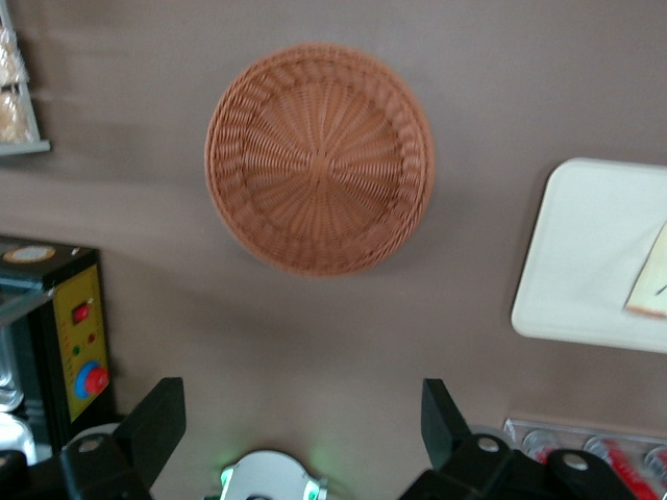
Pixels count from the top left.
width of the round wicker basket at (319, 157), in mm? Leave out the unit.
290
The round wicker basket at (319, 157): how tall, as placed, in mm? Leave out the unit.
53
